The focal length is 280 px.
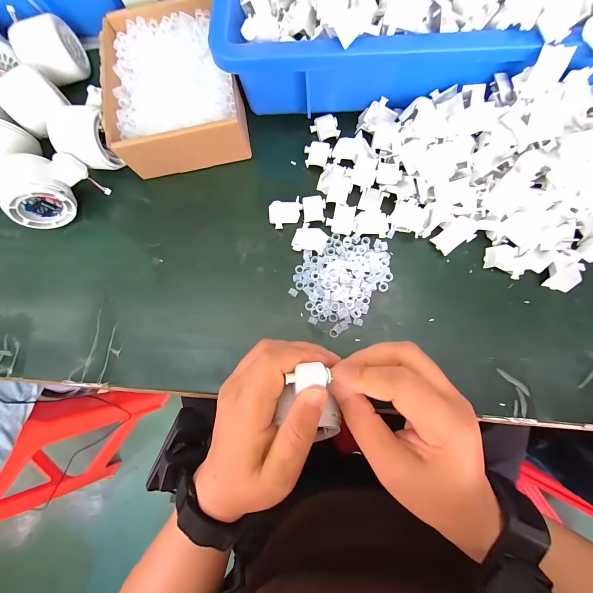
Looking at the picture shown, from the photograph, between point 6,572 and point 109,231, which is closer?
point 109,231

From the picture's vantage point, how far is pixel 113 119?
280 millimetres

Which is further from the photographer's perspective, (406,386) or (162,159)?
(162,159)

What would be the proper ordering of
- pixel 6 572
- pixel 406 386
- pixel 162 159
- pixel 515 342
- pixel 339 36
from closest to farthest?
pixel 406 386, pixel 339 36, pixel 515 342, pixel 162 159, pixel 6 572

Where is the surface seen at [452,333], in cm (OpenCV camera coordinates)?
(14.4, 3.4, 25.5)

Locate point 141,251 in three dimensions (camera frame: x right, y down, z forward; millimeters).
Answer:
(-168, -49, 298)

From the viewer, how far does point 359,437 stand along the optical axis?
0.17m

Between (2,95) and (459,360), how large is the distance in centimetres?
53.0

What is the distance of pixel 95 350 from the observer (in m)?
0.28

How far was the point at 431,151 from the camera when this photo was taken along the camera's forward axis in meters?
0.26

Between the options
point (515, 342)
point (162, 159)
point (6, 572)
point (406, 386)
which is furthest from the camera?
point (6, 572)

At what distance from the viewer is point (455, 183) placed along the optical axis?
254 mm

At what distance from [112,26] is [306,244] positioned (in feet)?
1.05

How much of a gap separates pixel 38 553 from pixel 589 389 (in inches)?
67.40

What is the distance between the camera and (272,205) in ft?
0.95

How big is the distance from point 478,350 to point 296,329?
16.6 centimetres

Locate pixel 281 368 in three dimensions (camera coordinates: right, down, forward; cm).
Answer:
(-0.9, 4.5, 17.4)

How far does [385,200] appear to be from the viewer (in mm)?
279

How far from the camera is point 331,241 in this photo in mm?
279

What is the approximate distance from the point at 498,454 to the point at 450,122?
0.40m

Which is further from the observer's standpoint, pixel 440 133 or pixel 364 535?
pixel 364 535

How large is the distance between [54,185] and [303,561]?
46.2cm

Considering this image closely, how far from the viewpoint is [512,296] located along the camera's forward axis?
258 millimetres
